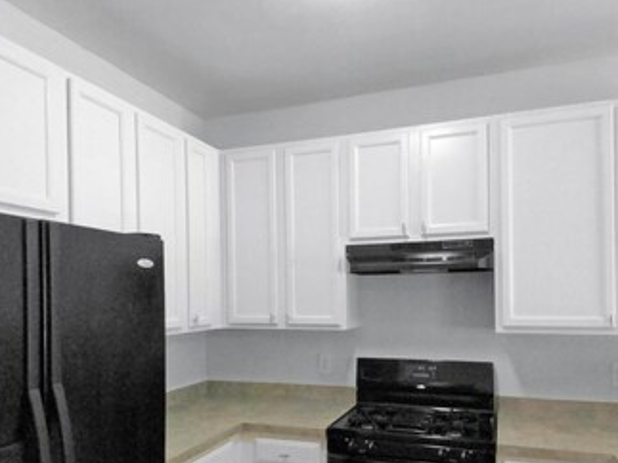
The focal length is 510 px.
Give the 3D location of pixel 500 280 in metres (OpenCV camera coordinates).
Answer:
(0.89, 0.24, 2.33)

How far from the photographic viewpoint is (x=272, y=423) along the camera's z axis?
2374mm

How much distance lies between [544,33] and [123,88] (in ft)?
6.72

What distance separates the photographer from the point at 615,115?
7.32ft

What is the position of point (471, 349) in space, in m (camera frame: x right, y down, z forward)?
(0.87, 0.65, 2.66)

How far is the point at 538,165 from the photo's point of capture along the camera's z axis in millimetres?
2330

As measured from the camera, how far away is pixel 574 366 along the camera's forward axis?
2464mm

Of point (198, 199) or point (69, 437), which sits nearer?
point (69, 437)

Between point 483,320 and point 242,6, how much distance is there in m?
1.88

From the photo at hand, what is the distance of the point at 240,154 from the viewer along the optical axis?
2923 mm

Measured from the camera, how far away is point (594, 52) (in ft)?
8.42

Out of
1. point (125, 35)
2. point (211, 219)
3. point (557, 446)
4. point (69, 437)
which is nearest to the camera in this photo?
point (69, 437)

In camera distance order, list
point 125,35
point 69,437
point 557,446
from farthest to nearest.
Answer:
point 125,35
point 557,446
point 69,437

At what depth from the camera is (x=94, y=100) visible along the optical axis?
81.5 inches

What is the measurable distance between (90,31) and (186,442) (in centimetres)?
183

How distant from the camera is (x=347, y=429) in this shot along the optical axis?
223 cm

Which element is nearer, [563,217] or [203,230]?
[563,217]

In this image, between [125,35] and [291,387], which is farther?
[291,387]

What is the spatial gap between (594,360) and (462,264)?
2.78 feet

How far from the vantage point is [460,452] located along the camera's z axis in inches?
79.7

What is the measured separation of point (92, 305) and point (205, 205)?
1486mm

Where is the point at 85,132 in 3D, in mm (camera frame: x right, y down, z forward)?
(-849, -357, 2000)

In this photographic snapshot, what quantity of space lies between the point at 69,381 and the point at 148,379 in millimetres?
310
